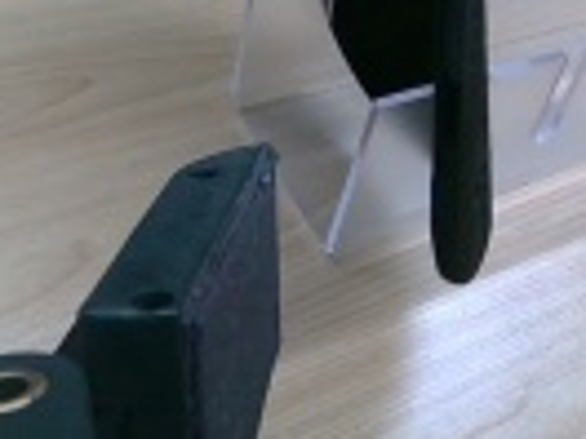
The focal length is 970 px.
Q1. How much distance separates the camera from the spot at 326,419, in mm?
A1. Around 260 millimeters.

Q2. How much distance separates the camera from the narrow black strap at 463,82, in mm?
A2. Around 164 millimeters.

Q3. How much distance separates the camera from the spot at 521,427, in mm?
A3. Around 268 millimeters.

Q4. How much distance separates the camera from the spot at 517,268, in mm?
A4. Around 302 millimeters.

Q5. How much distance separates the camera from the spot at 179,86, in mm?
A5. Around 325 millimeters.

